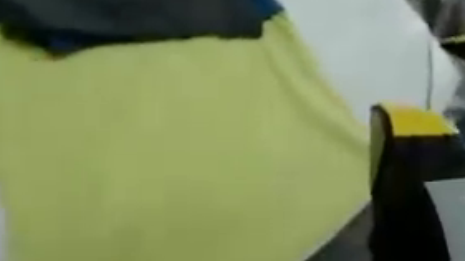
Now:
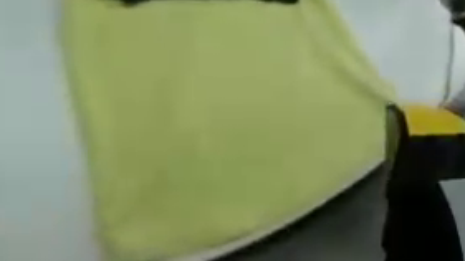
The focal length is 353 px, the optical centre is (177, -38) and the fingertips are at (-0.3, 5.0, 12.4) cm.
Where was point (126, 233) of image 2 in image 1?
out of view
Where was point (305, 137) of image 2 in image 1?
[270, 202]
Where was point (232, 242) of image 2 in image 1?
out of view
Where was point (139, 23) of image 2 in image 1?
[71, 78]
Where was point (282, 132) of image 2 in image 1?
[242, 200]
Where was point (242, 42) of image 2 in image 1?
[195, 94]
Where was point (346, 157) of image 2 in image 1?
[318, 216]
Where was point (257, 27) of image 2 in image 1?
[214, 70]
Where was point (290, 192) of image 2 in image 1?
out of view
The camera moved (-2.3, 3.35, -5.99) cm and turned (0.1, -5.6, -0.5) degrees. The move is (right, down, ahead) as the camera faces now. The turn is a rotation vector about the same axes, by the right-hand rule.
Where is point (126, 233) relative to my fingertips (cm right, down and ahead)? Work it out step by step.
Match in image 1: out of view, so can't triangulate
Depth by eye ≈ 17.1 cm
Right of the camera ≈ -3.3 cm
Down from the camera ≈ 17.2 cm
Offset = (right, down, depth) - fingertips = (-3.3, 17.2, 17.1) - (-0.3, 5.0, 12.4) = (-3.0, 12.2, 4.7) cm
Would closing now pinch that exact spot? no
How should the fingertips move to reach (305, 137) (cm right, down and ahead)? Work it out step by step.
Match in image 1: (270, 202)
Lens distortion: too large to triangulate
Depth by eye ≈ 27.9 cm
Right of the camera ≈ 11.7 cm
Down from the camera ≈ 16.2 cm
Offset = (right, down, depth) - fingertips = (11.7, 16.2, 27.9) - (-0.3, 5.0, 12.4) = (12.0, 11.2, 15.5) cm
Would closing now pinch that exact spot? no
